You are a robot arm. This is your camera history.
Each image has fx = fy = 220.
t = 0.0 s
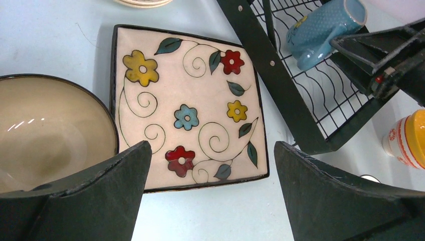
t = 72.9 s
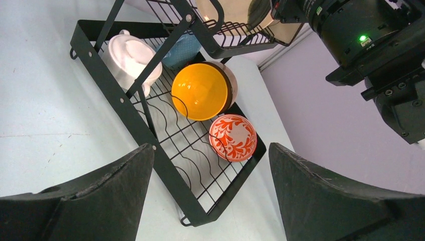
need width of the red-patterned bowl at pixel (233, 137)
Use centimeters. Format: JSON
{"value_cm": 11.1}

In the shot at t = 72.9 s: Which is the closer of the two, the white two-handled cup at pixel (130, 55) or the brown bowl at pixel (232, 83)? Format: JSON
{"value": "white two-handled cup"}

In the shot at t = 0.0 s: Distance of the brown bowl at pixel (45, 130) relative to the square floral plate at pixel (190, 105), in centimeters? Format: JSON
{"value_cm": 16.4}

